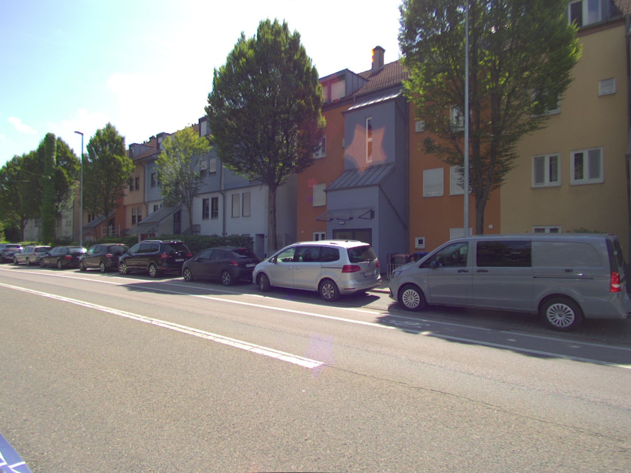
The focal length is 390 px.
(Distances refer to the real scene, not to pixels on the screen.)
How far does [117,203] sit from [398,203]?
2904 centimetres

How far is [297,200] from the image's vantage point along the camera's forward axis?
23.6 m

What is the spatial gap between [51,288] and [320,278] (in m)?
8.87

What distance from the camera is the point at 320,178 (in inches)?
889

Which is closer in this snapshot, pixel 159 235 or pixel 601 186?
pixel 601 186

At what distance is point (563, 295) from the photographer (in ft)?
27.1

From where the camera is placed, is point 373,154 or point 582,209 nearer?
point 582,209

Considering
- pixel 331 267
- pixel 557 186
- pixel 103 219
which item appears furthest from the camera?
pixel 103 219

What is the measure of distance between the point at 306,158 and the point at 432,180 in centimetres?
598

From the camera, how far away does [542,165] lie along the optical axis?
51.3ft

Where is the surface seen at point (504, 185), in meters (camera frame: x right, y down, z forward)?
(7.67, -2.02, 16.38)

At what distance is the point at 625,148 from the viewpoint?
550 inches

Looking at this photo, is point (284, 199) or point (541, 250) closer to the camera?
point (541, 250)

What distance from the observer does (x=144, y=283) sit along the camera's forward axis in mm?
16492

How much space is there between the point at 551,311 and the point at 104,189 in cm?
3183

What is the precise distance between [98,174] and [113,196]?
2.04 m

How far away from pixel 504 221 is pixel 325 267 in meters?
8.86

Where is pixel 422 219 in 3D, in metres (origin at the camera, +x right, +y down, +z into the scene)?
(4.95, -0.78, 18.59)

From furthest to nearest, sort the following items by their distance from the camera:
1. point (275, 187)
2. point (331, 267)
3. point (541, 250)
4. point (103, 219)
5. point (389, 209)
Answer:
point (103, 219) > point (275, 187) > point (389, 209) > point (331, 267) > point (541, 250)

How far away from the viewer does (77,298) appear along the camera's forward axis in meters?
10.1

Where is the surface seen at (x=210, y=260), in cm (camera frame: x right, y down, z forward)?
(-422, 94, 1562)

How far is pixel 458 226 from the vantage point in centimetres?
1753

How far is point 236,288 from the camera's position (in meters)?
14.8
